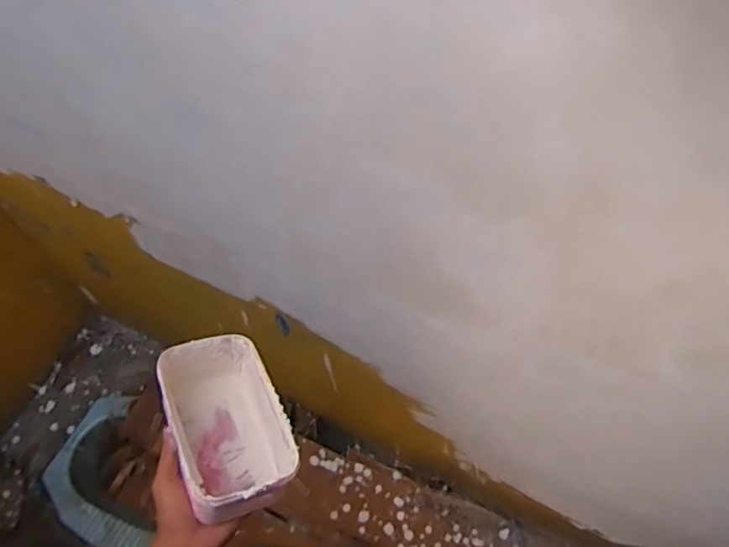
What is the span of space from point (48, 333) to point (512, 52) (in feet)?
4.76

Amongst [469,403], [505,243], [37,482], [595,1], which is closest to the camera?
[595,1]

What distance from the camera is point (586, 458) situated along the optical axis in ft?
3.43

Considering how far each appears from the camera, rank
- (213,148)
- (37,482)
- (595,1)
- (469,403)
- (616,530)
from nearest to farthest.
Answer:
(595,1), (213,148), (469,403), (616,530), (37,482)

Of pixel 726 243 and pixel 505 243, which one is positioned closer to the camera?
pixel 726 243

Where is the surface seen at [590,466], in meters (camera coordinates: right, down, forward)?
(0.414, 0.354, 1.061)

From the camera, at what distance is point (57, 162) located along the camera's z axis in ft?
3.00

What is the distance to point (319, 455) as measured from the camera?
4.904 ft

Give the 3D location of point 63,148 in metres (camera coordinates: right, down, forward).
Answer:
(-0.457, -0.189, 0.880)

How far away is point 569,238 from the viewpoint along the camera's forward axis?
0.56m

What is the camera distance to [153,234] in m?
1.00

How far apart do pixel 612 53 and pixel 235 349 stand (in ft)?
1.64

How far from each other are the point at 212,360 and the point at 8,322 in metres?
0.97

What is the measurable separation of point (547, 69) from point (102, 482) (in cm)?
151.6

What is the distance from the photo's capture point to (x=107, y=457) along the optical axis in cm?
151.8

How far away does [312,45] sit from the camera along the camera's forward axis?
50.6 cm

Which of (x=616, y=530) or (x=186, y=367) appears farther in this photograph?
(x=616, y=530)

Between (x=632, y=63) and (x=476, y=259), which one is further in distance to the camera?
(x=476, y=259)

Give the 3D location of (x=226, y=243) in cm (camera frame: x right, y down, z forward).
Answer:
(-20.9, -4.5, 87.6)

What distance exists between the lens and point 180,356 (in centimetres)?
64.9

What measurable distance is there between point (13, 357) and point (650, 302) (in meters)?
1.44

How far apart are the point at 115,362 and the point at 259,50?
132.4 centimetres

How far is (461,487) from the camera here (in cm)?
150.9
